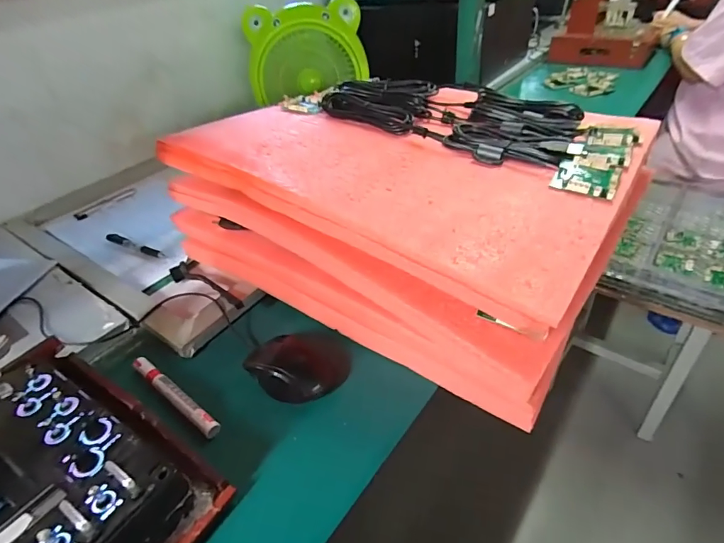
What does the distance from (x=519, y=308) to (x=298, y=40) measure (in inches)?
28.56

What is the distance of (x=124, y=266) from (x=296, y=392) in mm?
363

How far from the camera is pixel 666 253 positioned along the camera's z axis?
33.72 inches

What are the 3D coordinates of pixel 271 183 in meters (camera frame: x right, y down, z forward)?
(-0.091, -0.090, 0.433)

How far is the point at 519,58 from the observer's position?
48.47 inches

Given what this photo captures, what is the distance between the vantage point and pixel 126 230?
695 millimetres

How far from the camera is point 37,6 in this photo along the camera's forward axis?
0.67m

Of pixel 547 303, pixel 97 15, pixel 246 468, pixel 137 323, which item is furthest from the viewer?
pixel 97 15

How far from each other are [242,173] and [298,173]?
0.189 feet

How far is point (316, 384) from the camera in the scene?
0.43 metres

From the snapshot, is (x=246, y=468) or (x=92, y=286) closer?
(x=246, y=468)

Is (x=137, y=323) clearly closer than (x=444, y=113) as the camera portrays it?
Yes

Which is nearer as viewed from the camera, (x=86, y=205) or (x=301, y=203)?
(x=301, y=203)

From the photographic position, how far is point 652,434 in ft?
3.57

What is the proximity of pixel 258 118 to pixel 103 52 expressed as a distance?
1.276 ft

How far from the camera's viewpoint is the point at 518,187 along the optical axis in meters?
0.44

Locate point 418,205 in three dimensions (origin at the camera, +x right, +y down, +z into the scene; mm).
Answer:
(53, -63, 407)

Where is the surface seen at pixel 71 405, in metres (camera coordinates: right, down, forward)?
(-0.247, 0.113, 0.363)

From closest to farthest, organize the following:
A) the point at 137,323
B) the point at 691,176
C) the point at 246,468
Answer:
the point at 246,468 → the point at 137,323 → the point at 691,176

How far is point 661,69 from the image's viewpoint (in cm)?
123.5

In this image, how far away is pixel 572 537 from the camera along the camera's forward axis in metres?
0.94

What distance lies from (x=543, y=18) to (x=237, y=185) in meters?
1.65

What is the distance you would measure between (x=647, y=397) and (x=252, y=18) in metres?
1.28
